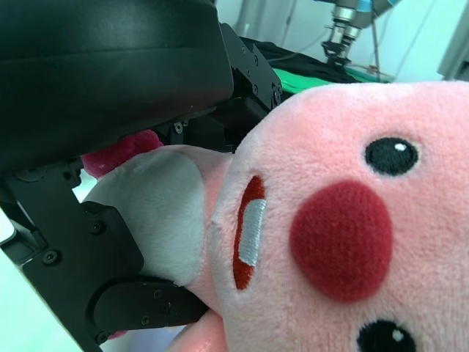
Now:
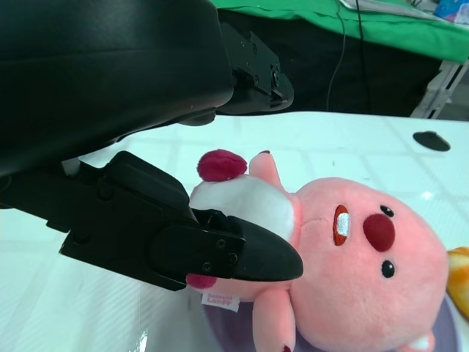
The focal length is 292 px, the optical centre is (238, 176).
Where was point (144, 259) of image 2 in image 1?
on the gripper
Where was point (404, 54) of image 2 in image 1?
hidden
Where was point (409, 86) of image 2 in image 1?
hidden
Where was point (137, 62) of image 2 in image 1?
on the gripper
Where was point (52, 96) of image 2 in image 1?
on the gripper
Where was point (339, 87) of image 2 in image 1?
hidden
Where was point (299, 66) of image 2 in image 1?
hidden
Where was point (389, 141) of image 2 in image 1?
hidden
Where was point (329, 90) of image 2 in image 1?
hidden
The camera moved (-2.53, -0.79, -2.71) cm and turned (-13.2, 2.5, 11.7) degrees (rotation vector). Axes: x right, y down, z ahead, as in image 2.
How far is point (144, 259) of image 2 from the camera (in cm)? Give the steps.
In image 1: it moves with the camera, so can't triangulate
Depth by eye ≈ 9.1 cm
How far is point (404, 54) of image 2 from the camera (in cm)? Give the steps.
In image 1: hidden, so can't triangulate
Depth by eye ≈ 73.7 cm
